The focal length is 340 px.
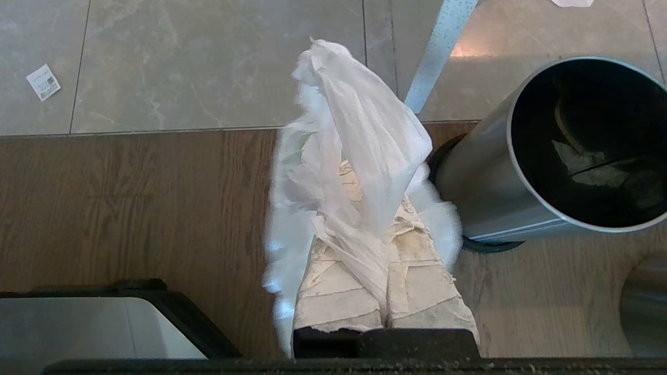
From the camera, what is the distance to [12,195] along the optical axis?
66.2 centimetres

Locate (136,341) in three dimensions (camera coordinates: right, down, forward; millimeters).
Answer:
(-218, 168, 364)

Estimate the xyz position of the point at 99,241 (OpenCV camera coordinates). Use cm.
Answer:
(-45.5, 10.2, 64.1)

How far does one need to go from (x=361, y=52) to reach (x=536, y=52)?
0.383m

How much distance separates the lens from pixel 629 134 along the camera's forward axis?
40.5 centimetres

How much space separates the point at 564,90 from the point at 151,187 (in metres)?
0.706

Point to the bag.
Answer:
(359,151)

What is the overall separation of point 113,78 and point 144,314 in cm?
57.6

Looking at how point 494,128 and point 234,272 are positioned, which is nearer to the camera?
point 494,128

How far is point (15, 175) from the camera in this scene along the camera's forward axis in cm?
67.0

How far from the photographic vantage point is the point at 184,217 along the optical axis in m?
0.649

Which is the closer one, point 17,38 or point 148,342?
point 148,342

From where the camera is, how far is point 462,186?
510 mm

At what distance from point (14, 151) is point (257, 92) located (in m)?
0.510

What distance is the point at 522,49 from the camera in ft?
2.384

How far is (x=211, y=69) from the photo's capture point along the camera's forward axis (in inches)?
28.14

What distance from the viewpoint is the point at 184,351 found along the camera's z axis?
36.5 cm

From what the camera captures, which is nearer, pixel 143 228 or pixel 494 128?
pixel 494 128
